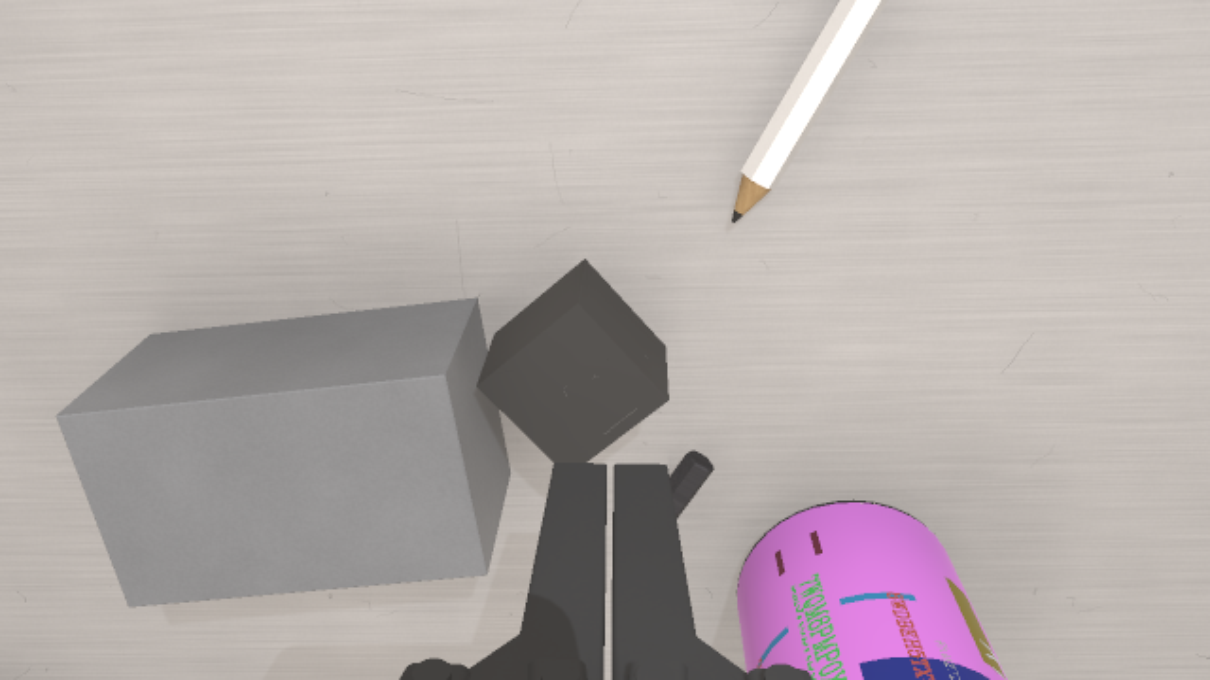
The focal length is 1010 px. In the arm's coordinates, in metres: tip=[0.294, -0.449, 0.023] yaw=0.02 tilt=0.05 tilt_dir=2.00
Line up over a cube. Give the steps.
Cube: pixel (575, 369)
Spot straight below the gripper: (614, 411)
Gap right in the image ≈ -0.009 m
Gap up in the image ≈ 0.010 m
Image right, in the arm's axes = (cos(yaw), sin(yaw)) = (cos(0.02), sin(0.02)) = (1.000, 0.020)
Image up, in the arm's axes = (-sin(yaw), cos(yaw)) = (-0.020, 1.000)
Move = gap right * image right + gap up * image up = -0.009 * (1.000, 0.020) + 0.010 * (-0.020, 1.000) = (-0.009, 0.010) m
New position = tip + move = (0.294, -0.449) + (-0.009, 0.010) = (0.285, -0.439) m
Length of the move = sqrt((-0.009)^2 + 0.010^2) = 0.013 m
Lined up before moving (within 0.02 m)? 0.013 < 0.02, so yes
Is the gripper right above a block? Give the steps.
Block: pixel (295, 456)
Spot straight below the gripper: (614, 411)
Gap right in the image ≈ -0.062 m
Gap up in the image ≈ -0.004 m
Image right, in the arm's axes = (cos(yaw), sin(yaw)) = (cos(0.02), sin(0.02)) = (1.000, 0.020)
Image up, in the arm's axes = (-sin(yaw), cos(yaw)) = (-0.020, 1.000)
Move = gap right * image right + gap up * image up = -0.062 * (1.000, 0.020) + (-0.004) * (-0.020, 1.000) = (-0.062, -0.005) m
New position = tip + move = (0.294, -0.449) + (-0.062, -0.005) = (0.232, -0.454) m
Length of the move = sqrt((-0.062)^2 + (-0.005)^2) = 0.062 m
Lined up (within 0.02 m)? 0.062 >= 0.02, so no
